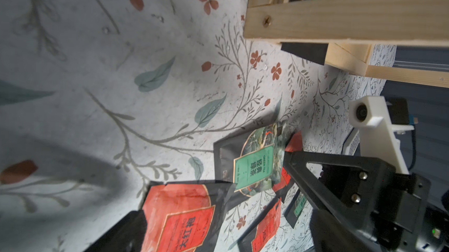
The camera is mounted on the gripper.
The lateral offset of the orange tea bag @ (181,229) from the gripper fingertips is 36 mm left.
Looking down the gripper's axis, the fingertips are behind the orange tea bag @ (181,229) by 27 mm.
In this camera frame, the fingers aim at the orange tea bag @ (181,229) once they move down.
